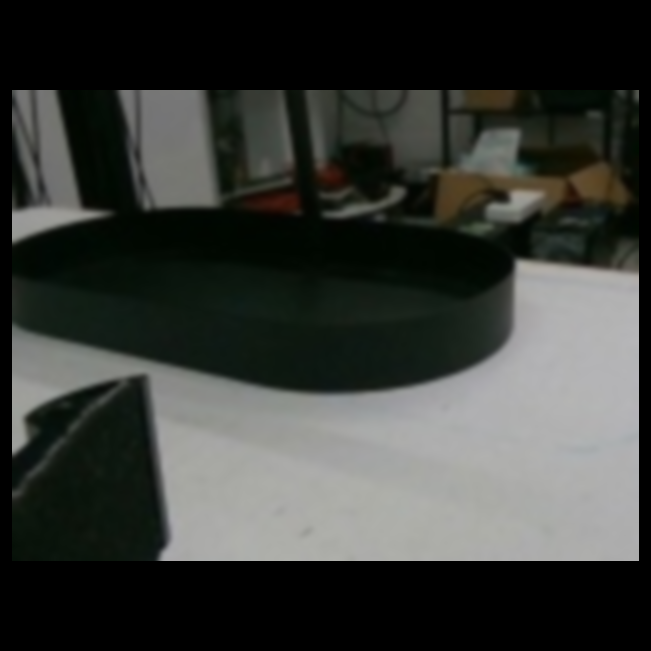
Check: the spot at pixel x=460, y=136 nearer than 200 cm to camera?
no
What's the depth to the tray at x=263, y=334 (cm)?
about 30.8 cm
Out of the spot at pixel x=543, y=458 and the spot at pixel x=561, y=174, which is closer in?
the spot at pixel x=543, y=458
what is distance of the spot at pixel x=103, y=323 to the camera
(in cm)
about 36.3 cm
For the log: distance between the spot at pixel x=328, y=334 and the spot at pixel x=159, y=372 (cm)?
about 8.6 cm
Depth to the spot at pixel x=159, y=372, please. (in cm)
about 33.8 cm
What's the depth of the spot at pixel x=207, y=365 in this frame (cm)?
about 33.1 cm
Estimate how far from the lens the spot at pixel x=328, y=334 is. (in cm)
about 29.7 cm
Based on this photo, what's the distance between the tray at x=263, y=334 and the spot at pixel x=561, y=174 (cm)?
about 262.0 cm
